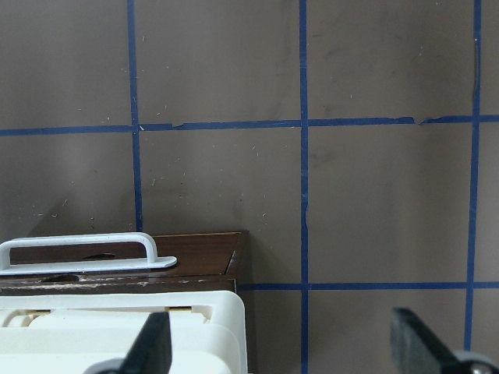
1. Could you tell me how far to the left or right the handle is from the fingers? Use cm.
Left 13.2 cm
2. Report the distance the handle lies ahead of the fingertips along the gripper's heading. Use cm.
Approx. 22.7 cm
